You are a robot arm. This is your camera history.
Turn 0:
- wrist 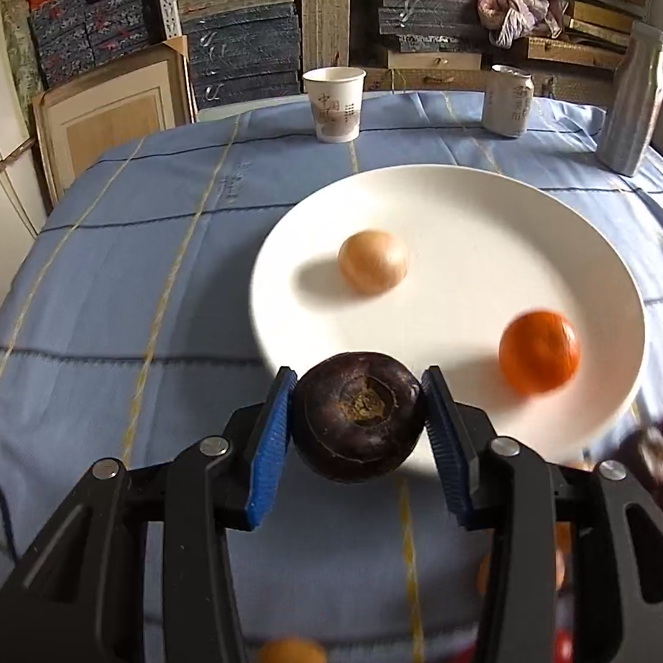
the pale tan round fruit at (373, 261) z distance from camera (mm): 225
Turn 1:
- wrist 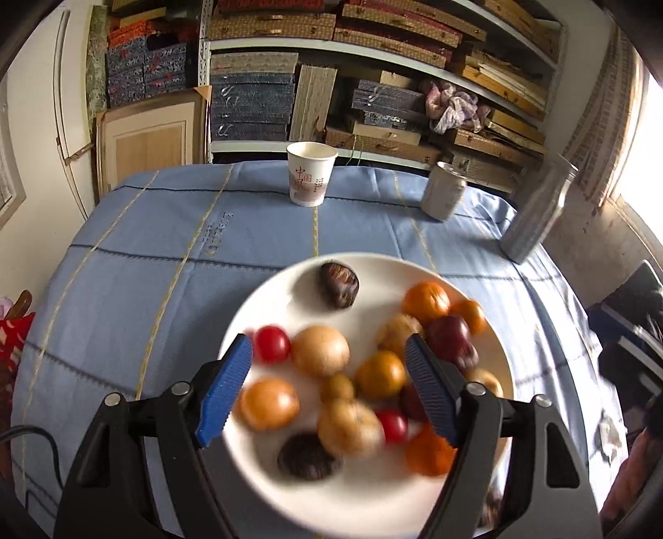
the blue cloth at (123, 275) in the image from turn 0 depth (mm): 271
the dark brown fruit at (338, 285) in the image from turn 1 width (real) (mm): 38
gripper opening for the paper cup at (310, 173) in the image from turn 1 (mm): 60
